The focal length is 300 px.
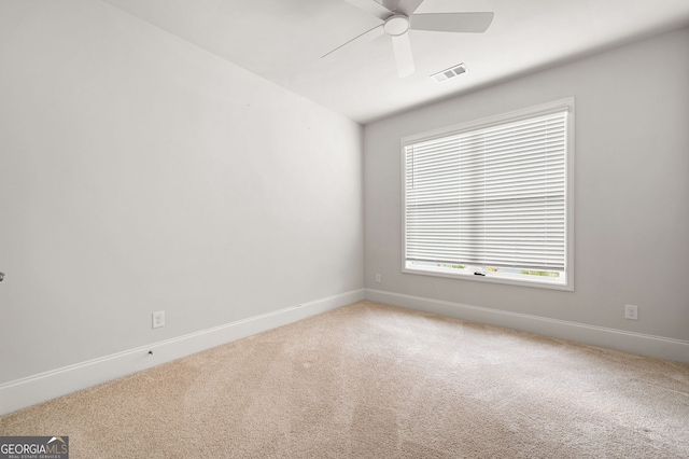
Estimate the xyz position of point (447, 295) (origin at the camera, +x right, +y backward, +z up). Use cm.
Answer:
(122, -356, -79)

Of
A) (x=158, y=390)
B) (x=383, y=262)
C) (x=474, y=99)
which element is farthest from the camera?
(x=383, y=262)

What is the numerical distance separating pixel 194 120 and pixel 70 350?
1849mm

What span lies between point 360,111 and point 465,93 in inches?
50.0

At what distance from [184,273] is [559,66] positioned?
12.6ft

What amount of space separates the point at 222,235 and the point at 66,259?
106 centimetres

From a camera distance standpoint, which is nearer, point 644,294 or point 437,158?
point 644,294

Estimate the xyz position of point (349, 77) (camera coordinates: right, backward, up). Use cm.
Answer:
(5, -299, 152)

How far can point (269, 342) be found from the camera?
272 cm

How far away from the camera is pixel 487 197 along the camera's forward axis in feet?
10.8

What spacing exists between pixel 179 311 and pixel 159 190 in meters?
0.97

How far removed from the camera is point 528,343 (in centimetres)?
270

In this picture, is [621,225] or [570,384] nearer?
[570,384]

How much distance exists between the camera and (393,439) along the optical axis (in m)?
1.45

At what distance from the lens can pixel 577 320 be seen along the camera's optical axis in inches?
108

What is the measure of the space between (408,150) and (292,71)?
176 centimetres

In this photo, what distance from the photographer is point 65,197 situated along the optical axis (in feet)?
6.14

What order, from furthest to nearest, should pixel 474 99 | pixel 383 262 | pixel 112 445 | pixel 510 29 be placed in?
1. pixel 383 262
2. pixel 474 99
3. pixel 510 29
4. pixel 112 445

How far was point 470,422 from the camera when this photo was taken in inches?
61.9

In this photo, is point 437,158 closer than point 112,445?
No

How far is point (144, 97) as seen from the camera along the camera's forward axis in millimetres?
2217

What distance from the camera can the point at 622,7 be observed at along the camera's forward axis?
206 cm

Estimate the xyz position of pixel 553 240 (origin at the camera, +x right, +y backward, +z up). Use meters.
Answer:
(2.01, -2.87, -0.11)
